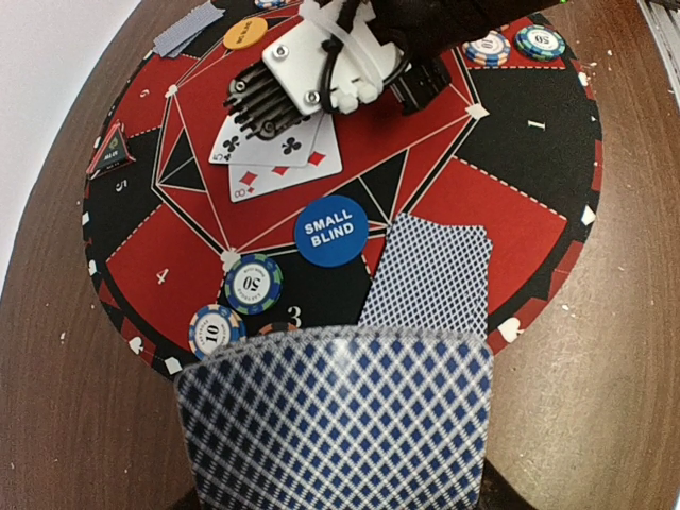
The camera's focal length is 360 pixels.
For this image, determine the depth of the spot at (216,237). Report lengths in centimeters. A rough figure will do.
Depth: 25 cm.
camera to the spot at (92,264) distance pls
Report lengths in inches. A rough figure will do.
It's 11 in away.
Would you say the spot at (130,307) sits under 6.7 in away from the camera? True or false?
false
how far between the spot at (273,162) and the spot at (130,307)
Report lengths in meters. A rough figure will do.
About 0.16 m.
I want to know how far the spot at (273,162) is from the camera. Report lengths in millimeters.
249 mm from the camera.
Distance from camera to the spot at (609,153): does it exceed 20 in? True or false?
false
